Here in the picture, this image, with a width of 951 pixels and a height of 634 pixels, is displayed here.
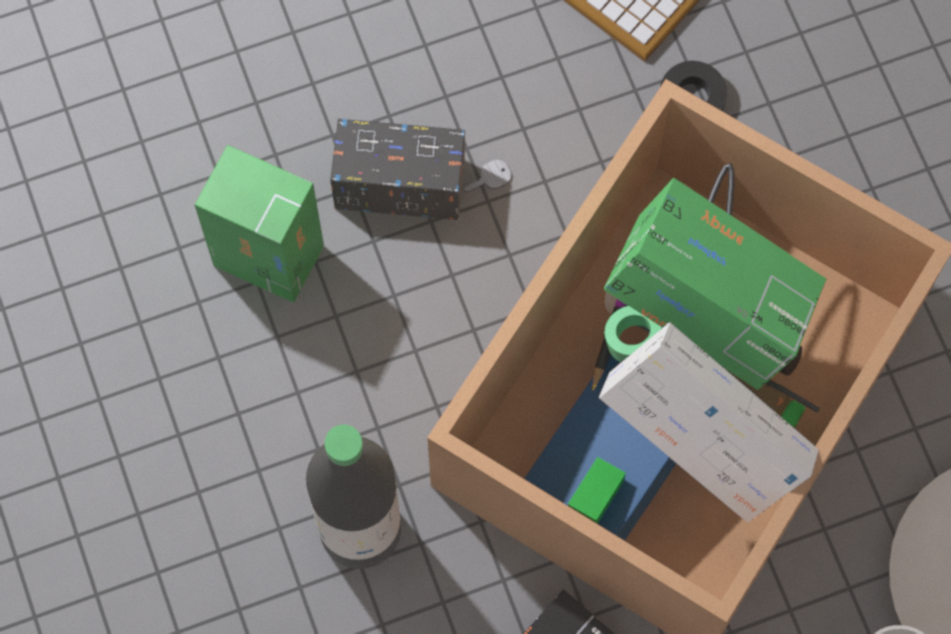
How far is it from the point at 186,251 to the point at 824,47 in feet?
2.170

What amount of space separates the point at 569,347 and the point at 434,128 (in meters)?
0.244

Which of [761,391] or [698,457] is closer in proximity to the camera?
[698,457]

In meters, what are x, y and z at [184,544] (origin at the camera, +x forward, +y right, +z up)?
(2.163, -0.269, -0.210)

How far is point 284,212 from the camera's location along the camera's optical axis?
2.092m

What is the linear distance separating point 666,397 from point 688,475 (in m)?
0.214

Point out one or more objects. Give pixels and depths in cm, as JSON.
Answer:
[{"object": "box", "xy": [709, 423], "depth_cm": 198.8}]

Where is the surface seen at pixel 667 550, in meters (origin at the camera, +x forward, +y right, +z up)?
(2.159, 0.177, -0.215)

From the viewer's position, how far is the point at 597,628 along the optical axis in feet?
6.920

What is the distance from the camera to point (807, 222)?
2.184 m

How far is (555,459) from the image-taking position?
2.133 m

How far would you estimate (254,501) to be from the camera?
7.140ft

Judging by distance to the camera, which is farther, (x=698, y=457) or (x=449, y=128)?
(x=449, y=128)

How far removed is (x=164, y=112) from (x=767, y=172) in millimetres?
598

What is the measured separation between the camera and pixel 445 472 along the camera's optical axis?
2.095 metres

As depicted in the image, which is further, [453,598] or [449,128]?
[449,128]

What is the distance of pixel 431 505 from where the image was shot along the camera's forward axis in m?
2.175

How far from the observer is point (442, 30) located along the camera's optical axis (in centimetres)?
232.9
